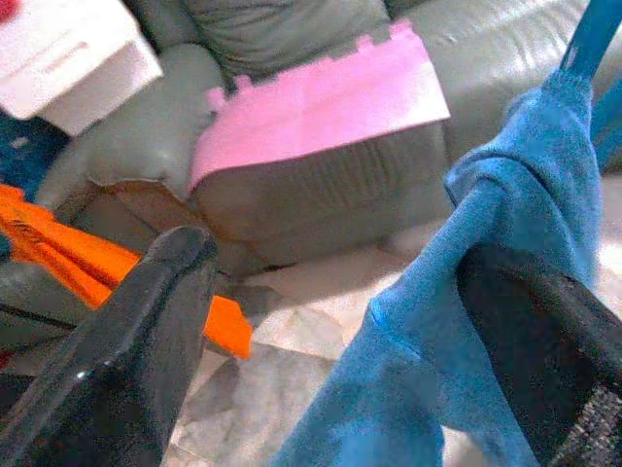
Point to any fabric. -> x=505, y=234
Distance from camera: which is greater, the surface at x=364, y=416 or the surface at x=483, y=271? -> the surface at x=364, y=416
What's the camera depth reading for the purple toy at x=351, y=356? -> not in the image
